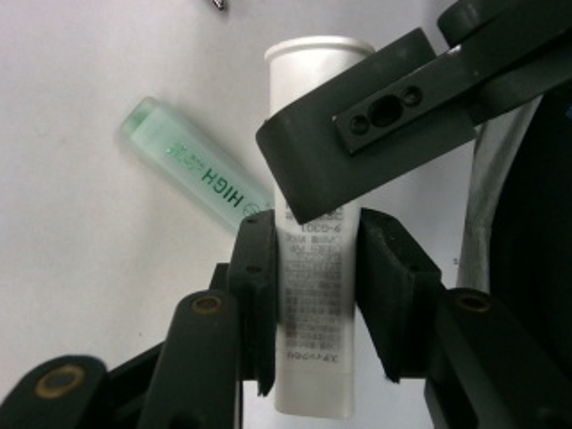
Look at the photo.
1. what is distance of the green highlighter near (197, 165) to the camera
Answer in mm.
160
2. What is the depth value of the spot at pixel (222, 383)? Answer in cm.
5.3
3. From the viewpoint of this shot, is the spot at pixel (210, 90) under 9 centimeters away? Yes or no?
No.
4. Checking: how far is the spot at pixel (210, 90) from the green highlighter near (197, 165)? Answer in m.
0.038
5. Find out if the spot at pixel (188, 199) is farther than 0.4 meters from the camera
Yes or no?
No.
